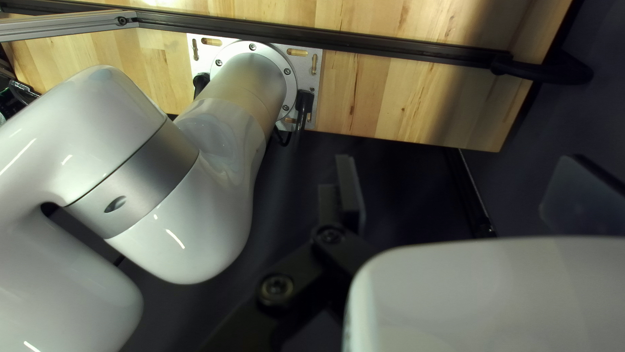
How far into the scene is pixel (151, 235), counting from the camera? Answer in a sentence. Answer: Pixel (151, 235) sits about 10.0 inches away.
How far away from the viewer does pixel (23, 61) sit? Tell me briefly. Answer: Depth: 20.8 inches.
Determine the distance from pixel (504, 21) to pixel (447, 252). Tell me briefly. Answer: Around 17.7 inches.
